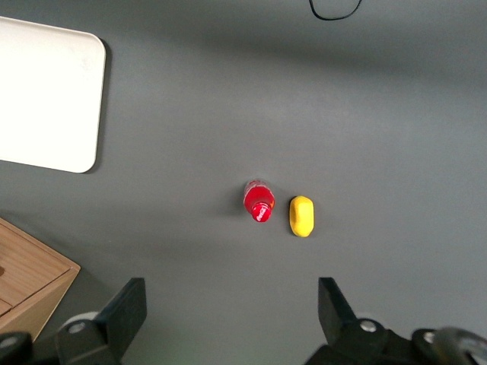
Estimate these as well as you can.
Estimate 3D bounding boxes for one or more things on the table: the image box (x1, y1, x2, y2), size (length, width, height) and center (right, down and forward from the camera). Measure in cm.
- red bottle: [244, 179, 275, 223], [4.4, 4.2, 18.7], [2.5, 2.1, 50.7] cm
- yellow object: [289, 195, 314, 237], [7.9, 4.3, 4.6], [11.3, 6.6, 58.4] cm

